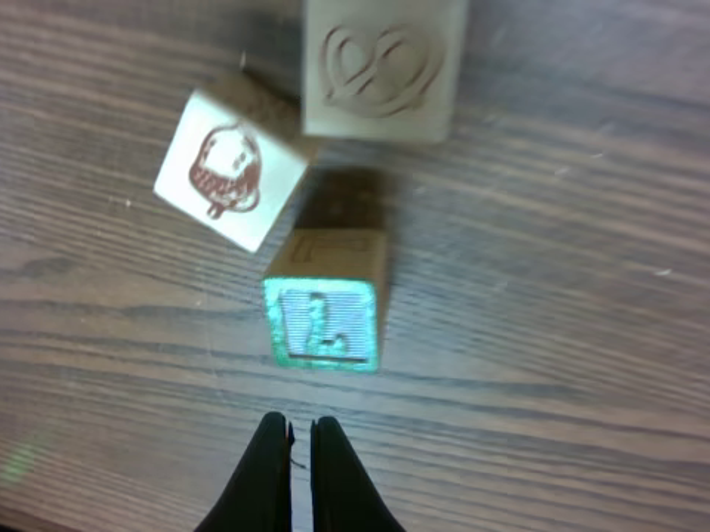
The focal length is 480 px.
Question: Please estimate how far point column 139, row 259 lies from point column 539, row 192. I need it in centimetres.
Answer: Roughly 12.8 centimetres

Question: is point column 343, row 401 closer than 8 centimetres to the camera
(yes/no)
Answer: No

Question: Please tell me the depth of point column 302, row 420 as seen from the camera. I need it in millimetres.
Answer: Roughly 187 millimetres

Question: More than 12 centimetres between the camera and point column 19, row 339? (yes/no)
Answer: Yes

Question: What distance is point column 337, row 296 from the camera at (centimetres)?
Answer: Roughly 12.0 centimetres

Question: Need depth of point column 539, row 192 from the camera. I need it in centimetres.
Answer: Roughly 13.3 centimetres

